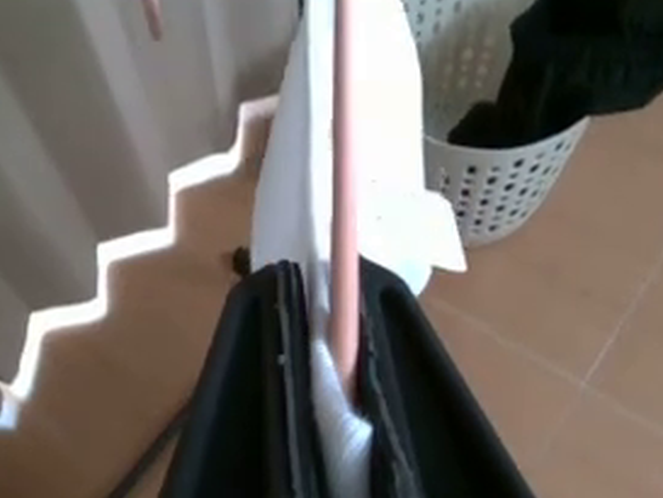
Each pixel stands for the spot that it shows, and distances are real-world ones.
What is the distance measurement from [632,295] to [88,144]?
958 millimetres

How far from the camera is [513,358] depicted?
1.357 metres

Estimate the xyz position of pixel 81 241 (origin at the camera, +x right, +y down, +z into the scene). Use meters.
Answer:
(-0.444, -0.012, 1.377)

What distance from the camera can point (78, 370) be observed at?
136.2 centimetres

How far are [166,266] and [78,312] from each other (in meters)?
0.184

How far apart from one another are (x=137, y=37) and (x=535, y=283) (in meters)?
0.794

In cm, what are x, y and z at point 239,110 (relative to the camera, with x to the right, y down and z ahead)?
(-18.6, -27.4, 160.2)

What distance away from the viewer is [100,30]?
1155 millimetres

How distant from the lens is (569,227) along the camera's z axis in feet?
4.908

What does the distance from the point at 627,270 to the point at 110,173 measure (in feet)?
3.022

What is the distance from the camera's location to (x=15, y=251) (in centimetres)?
123.8

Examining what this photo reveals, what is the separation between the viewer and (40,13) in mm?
1047

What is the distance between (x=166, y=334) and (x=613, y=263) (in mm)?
806

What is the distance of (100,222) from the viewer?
1.406 meters

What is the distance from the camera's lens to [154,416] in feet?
4.294

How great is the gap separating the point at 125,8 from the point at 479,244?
72.8 centimetres

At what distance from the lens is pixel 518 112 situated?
133.6cm

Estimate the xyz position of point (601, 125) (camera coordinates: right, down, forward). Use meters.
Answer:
(0.525, -0.238, 1.623)
